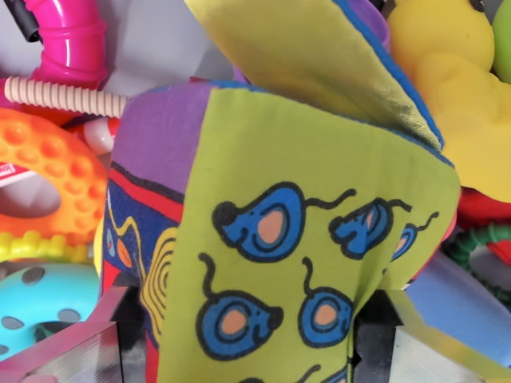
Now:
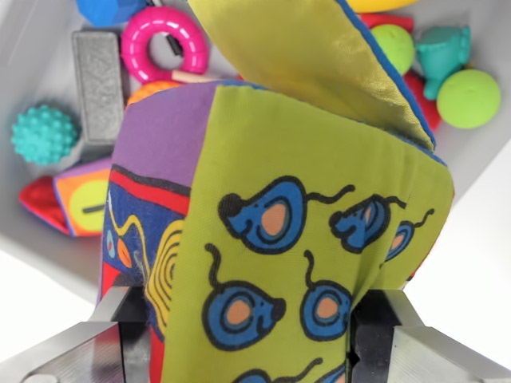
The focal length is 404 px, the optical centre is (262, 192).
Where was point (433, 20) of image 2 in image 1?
out of view
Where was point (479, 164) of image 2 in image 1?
out of view
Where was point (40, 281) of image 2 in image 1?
out of view
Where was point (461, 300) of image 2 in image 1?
out of view
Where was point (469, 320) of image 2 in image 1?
out of view
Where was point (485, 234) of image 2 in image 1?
out of view
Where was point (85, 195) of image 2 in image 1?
out of view
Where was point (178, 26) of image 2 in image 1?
out of view
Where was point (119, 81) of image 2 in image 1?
out of view
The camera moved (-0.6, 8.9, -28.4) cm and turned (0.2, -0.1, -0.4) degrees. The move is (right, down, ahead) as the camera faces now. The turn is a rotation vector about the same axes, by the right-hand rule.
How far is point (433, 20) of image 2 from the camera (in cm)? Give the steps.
In image 1: out of view, so can't triangulate
Depth by eye: about 46.8 cm
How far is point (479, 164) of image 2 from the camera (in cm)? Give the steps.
In image 1: out of view, so can't triangulate
Depth by eye: about 46.7 cm
